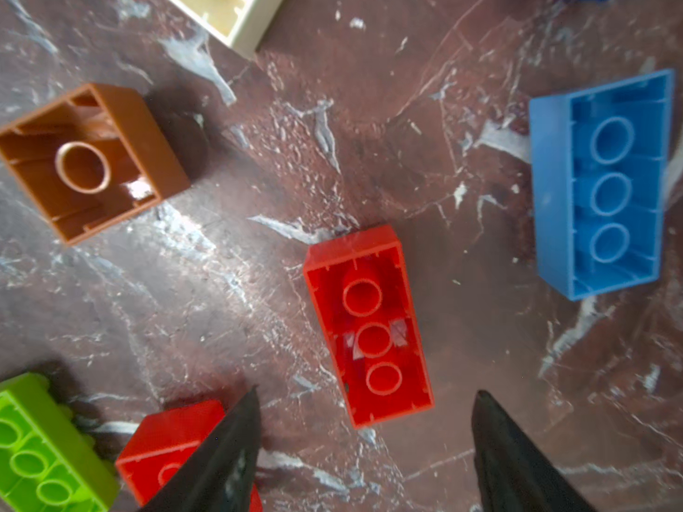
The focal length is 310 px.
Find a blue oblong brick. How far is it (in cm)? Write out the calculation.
Location: (604, 184)
Opposite edges: (601, 86), (610, 291)
Apparent size = √((610 − 601)² + (291 − 86)²) = 205 px
Physical size ≈ 6.4 cm
Distance = focal length × physical size / apparent size = 310 × 6.4 / 205 = 9.7 cm
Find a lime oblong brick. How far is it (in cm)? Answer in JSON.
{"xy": [21, 452], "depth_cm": 12.4}
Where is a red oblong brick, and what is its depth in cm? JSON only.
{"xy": [368, 326], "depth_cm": 10.8}
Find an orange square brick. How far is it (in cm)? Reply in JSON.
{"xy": [86, 161], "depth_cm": 9.1}
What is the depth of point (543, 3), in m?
0.10
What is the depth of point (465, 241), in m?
0.13
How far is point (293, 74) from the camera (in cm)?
10.4
